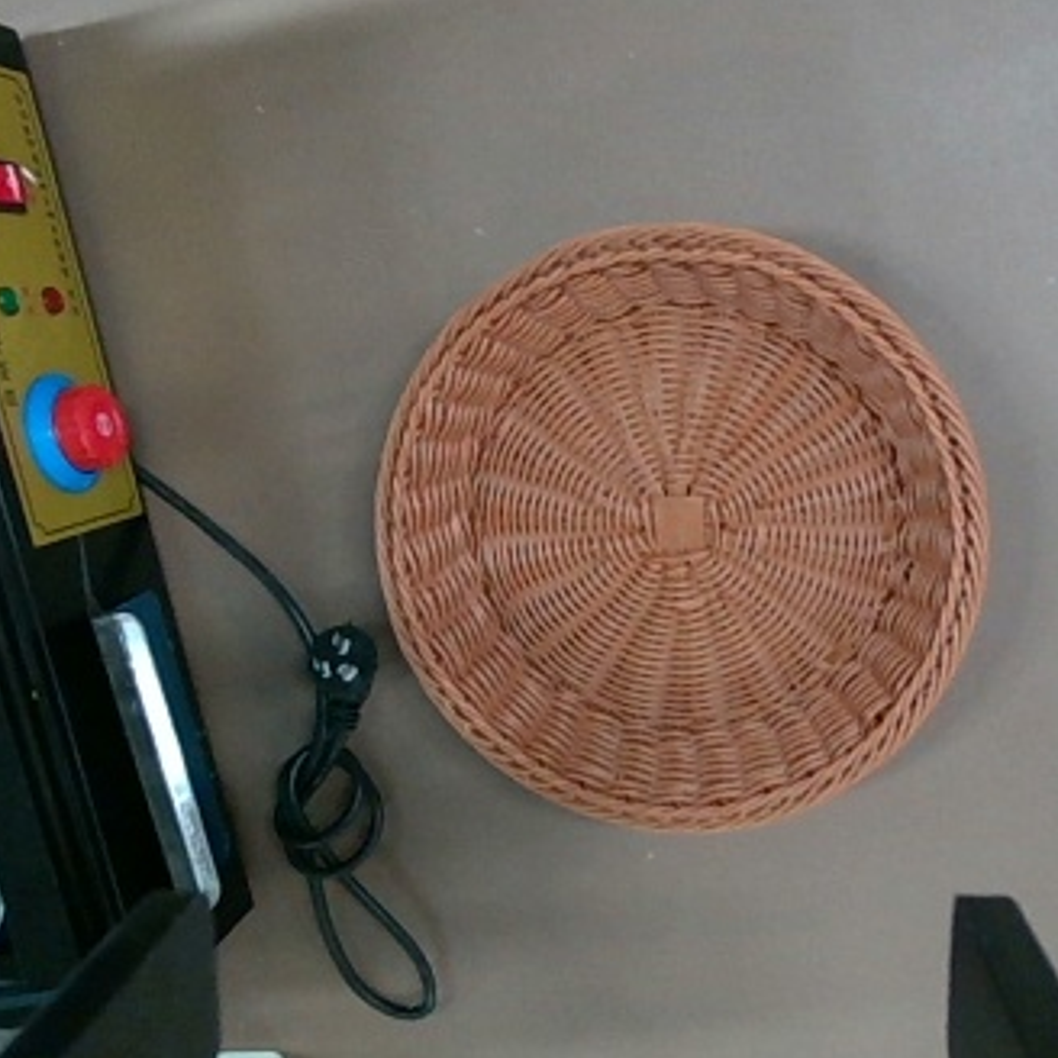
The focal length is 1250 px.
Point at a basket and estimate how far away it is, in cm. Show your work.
Location: (682, 488)
Opposite edges: (379, 529), (985, 529)
Size in pixels = 985 - 379 = 606 px
Actual size ~ 28.8 cm
Distance from the camera = focal length * actual size / size in pixels = 1250 * 28.8 / 606 = 59.4 cm
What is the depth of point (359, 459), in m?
0.658
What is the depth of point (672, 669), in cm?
64.5
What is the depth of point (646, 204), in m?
0.621
